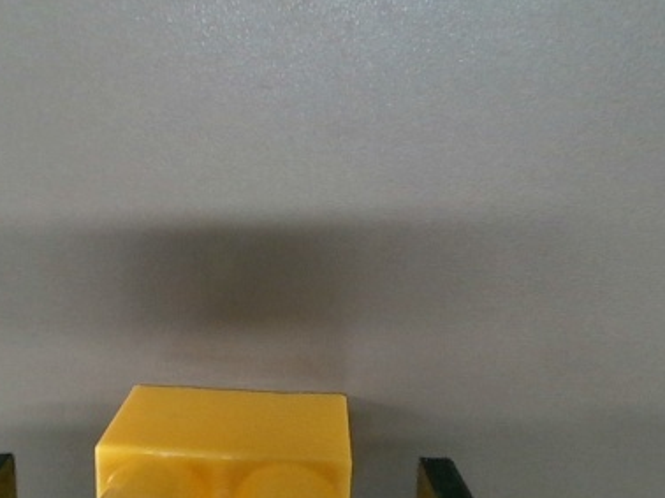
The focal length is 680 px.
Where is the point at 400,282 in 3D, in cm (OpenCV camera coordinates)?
(1.8, 0.9, 19.0)

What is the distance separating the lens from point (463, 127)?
0.598 feet

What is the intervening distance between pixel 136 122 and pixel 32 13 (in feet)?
0.13

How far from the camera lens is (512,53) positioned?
0.18 meters

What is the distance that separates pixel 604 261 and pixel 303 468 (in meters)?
0.10

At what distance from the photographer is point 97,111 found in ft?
0.58

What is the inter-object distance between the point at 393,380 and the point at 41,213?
0.11m

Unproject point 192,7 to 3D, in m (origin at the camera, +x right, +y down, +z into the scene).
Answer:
(-0.037, -0.063, 0.173)

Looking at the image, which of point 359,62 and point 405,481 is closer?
point 359,62

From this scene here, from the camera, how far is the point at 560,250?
0.624 feet

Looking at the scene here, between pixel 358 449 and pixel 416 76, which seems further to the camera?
pixel 358 449

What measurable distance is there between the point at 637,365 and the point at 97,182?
6.17 inches

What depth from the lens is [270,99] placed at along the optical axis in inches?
7.04

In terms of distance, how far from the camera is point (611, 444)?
7.95 inches

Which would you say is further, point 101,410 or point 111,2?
point 101,410

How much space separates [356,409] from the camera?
0.20m

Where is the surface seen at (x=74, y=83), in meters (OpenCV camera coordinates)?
(-0.069, -0.045, 0.176)

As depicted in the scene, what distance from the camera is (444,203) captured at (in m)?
0.19

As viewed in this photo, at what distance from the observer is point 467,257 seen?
19.0 centimetres

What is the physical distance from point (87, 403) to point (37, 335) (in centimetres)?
2.5
